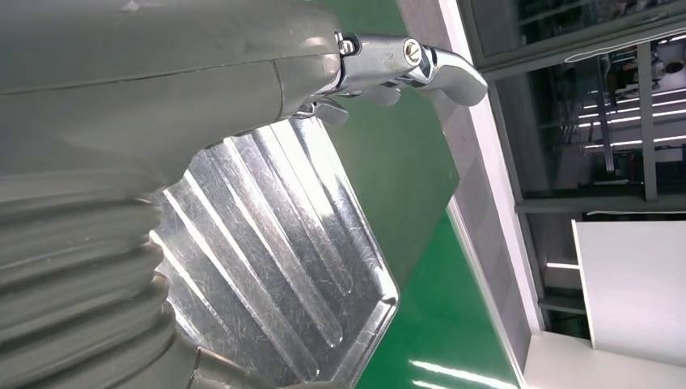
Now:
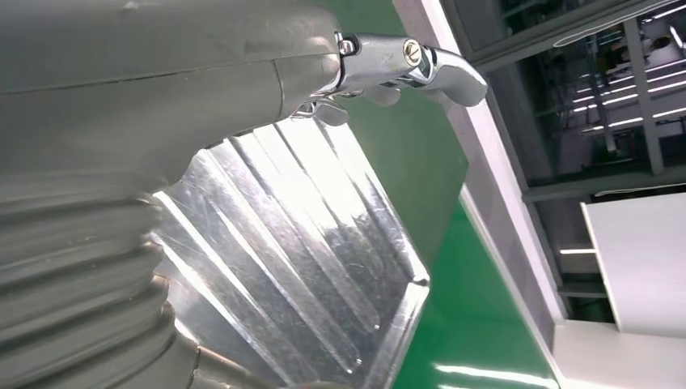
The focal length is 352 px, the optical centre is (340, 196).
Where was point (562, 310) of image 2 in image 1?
[540, 322]
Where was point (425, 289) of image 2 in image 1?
[393, 307]
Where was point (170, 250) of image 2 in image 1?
hidden
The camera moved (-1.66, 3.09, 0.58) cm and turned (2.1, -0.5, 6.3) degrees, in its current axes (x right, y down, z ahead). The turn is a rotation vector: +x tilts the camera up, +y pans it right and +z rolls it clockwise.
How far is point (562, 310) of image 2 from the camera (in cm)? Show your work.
Same point in image 1: (540, 322)
Lens distortion: small
With the camera's turn undone = (540, 322) rotated by (-2.1, 0.5, -6.3) degrees = (560, 314)
Parallax in y = 314 - 310 = 4 px, too small to triangulate
Depth by eye: about 392.4 cm
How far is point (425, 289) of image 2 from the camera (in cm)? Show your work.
Same point in image 1: (393, 307)
Lens distortion: small
With the camera's turn undone = (393, 307) rotated by (-2.1, 0.5, -6.3) degrees = (410, 315)
Parallax in y = 315 - 289 = 26 px
Pixels from centre = 315 - 196 = 119 px
Depth = (focal length * move down - pixels from centre * move ahead) / parallax = (352 * 3.09 - 119 * 0.58) / 26 = (1087.68 - 69.02) / 26 = 1018.66 / 26 = 39.2 cm
